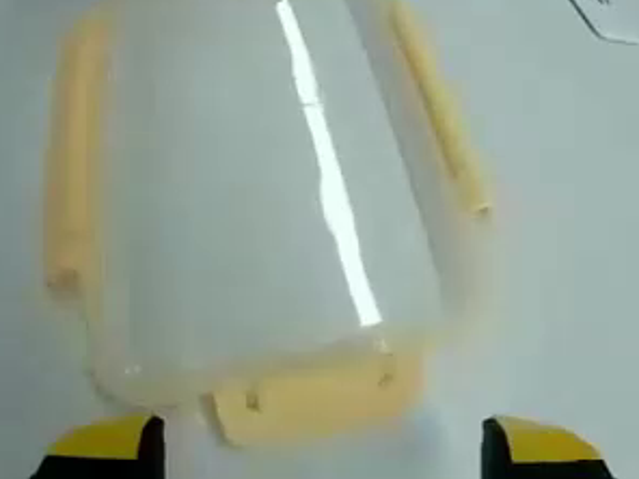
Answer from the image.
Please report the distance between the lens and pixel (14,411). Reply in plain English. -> The camera's distance to pixel (14,411) comes out to 11.9 cm.
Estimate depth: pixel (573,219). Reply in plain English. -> Pixel (573,219) lies at roughly 17.7 cm from the camera.
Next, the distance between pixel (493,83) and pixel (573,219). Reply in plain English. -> A string stretched from pixel (493,83) to pixel (573,219) would measure 7.4 cm.
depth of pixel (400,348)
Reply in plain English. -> Pixel (400,348) lies at roughly 14.7 cm from the camera.
